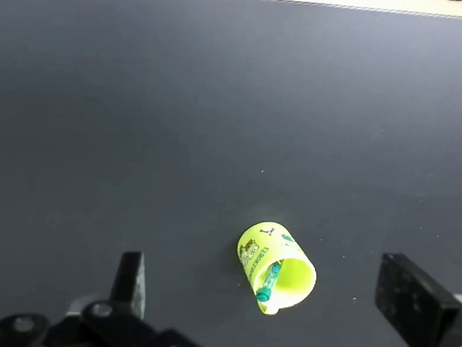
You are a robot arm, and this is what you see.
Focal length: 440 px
Give me the width of the upright yellow cylindrical mug at 258,245, please. Measure in millimeters. A rough figure will do. Answer: 82
What is the real-world size of the upright yellow cylindrical mug at 258,245 at its longest, in millimeters? A rough figure will do. Answer: 125
what depth is the upright yellow cylindrical mug at 258,245 at
Measure in millimeters. A rough figure will do. Answer: 603
Distance of the thin green-tipped marker at 270,280 from the lens, in millimeters? A rough figure will do. Answer: 588
